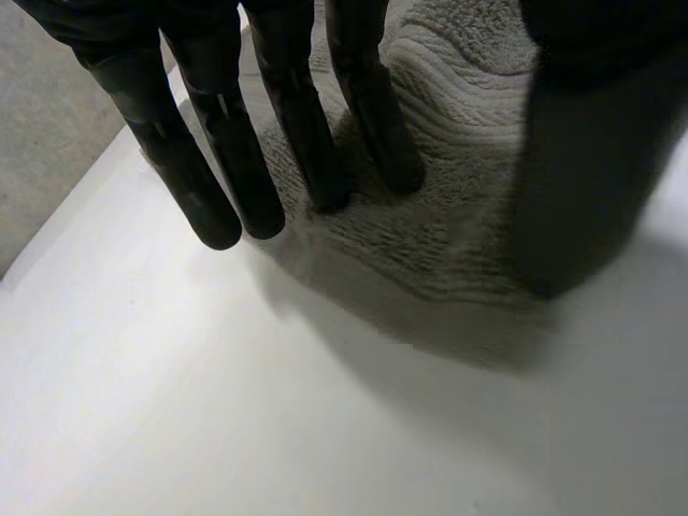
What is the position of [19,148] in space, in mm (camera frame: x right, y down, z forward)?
(-432, -150, 556)

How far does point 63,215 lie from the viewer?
0.550m

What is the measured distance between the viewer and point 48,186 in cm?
58.9

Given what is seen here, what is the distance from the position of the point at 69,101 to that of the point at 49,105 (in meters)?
0.024

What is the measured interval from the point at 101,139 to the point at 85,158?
36 mm

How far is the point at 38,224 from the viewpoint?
0.599m

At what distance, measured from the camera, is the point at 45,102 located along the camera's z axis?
551mm

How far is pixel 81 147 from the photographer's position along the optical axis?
590mm

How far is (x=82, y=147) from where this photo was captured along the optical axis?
23.27 inches

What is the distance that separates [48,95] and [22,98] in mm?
30

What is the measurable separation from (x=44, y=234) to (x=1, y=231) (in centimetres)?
7.9

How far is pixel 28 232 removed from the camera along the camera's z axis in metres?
0.597

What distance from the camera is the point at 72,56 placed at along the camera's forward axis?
547 mm

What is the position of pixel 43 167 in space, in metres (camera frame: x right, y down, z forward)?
(-0.416, -0.130, 0.577)

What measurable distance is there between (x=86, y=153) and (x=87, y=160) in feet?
0.035

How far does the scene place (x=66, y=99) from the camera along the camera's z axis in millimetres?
560

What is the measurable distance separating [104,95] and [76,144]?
8.0 centimetres

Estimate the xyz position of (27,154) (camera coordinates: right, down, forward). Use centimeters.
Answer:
(-42.7, -14.4, 56.2)
